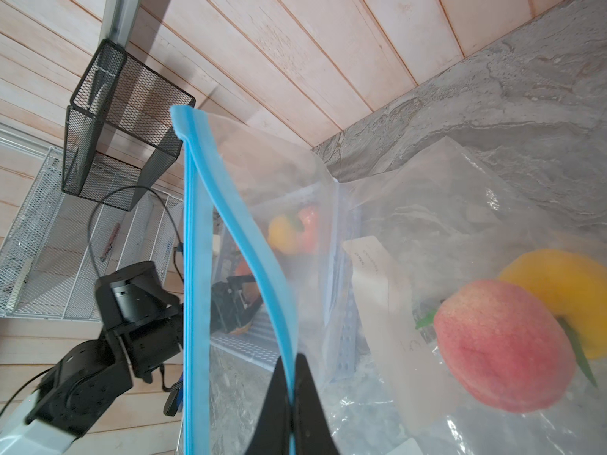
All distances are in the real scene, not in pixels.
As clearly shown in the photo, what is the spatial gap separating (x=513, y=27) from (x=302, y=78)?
28.5cm

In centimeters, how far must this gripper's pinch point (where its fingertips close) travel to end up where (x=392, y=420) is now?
28.5

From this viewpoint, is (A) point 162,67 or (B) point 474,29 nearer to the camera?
(B) point 474,29

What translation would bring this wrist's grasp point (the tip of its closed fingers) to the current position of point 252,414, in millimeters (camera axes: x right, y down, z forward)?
(-94, 278, 381)

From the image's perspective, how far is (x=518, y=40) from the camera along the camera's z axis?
0.320 metres

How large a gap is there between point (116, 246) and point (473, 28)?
2.707 feet

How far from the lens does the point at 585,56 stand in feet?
0.883

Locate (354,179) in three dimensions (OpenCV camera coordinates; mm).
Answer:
(89, -79, 454)

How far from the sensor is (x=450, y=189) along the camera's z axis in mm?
330

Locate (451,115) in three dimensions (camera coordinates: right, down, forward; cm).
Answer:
(20.2, -14.4, 35.6)

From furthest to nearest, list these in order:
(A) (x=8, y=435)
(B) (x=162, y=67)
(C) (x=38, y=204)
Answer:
(C) (x=38, y=204)
(B) (x=162, y=67)
(A) (x=8, y=435)

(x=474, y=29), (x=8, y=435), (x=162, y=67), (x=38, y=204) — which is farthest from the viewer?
(x=38, y=204)

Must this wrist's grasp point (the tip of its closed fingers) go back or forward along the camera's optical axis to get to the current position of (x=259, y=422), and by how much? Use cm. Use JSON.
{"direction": "back", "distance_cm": 3.0}

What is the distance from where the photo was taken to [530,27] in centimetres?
31.4

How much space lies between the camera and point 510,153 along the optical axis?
29.3cm

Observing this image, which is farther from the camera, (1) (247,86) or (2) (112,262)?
(2) (112,262)

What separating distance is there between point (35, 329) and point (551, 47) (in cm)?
104.5

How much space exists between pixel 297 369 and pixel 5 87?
0.778m

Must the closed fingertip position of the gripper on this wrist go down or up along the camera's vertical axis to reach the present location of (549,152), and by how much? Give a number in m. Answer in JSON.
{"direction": "up", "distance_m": 0.120}

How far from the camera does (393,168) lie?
0.401 m

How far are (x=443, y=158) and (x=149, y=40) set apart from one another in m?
0.468

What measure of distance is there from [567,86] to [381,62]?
0.217 metres

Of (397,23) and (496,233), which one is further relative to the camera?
(397,23)

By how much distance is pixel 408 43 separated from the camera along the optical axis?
0.359m

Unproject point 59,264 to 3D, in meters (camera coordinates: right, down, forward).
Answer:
(-0.556, 0.078, 0.556)

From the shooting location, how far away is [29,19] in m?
0.365

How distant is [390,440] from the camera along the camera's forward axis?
0.301m
